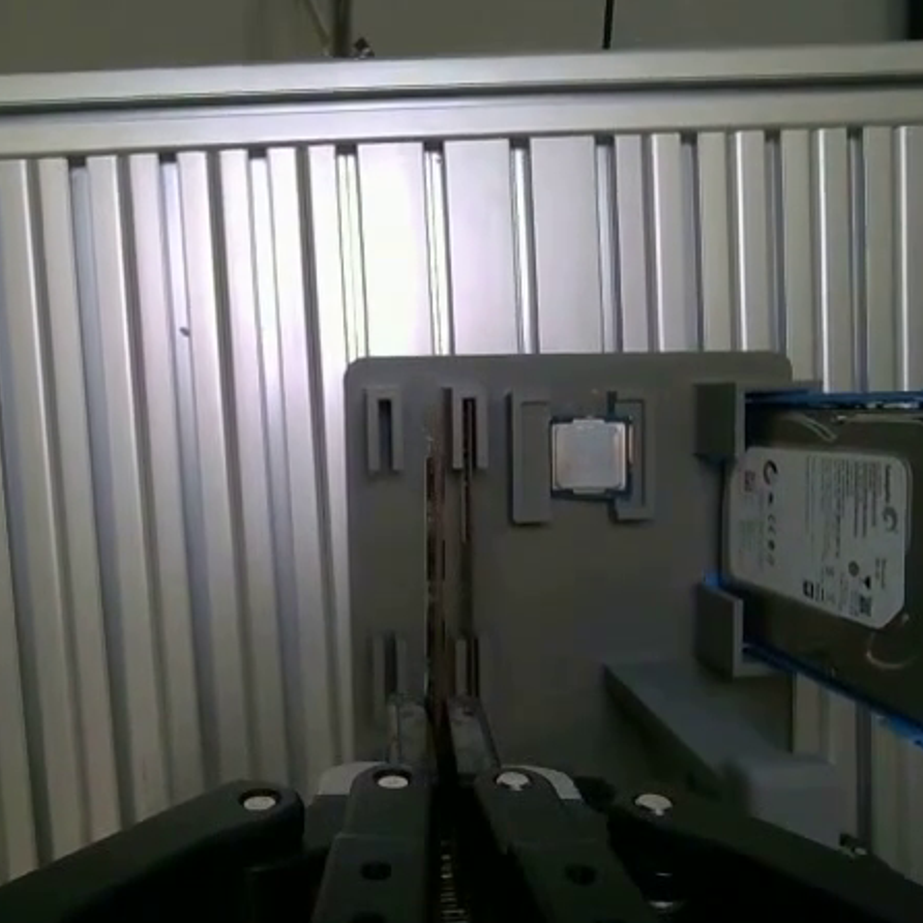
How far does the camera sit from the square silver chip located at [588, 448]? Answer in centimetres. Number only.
35.9
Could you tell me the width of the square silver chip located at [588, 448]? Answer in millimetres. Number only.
34
